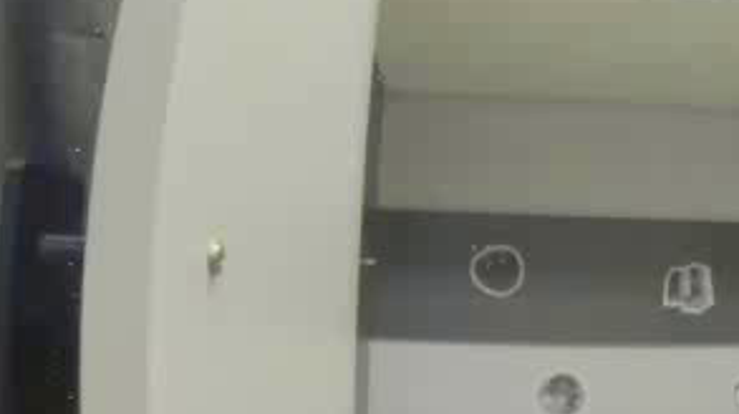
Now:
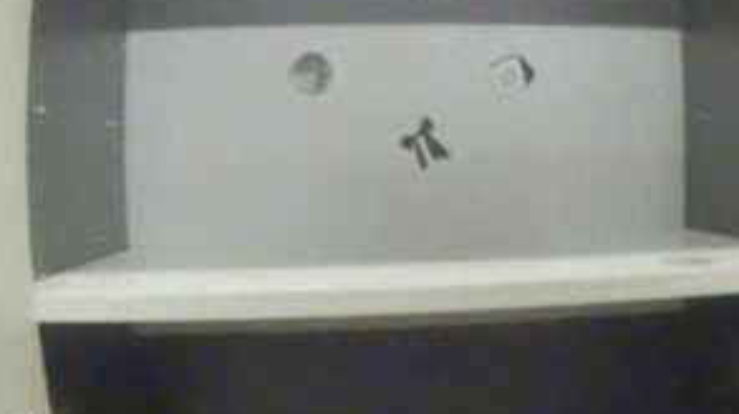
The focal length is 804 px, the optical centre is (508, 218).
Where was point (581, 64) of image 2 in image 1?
out of view
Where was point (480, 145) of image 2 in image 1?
out of view
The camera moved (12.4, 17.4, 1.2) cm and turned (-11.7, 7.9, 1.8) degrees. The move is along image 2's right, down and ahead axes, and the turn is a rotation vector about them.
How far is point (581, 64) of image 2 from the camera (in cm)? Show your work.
Match in image 1: out of view, so can't triangulate
Estimated depth ≈ 72.2 cm
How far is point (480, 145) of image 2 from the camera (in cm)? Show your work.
Match in image 1: out of view, so can't triangulate
Estimated depth ≈ 71.4 cm
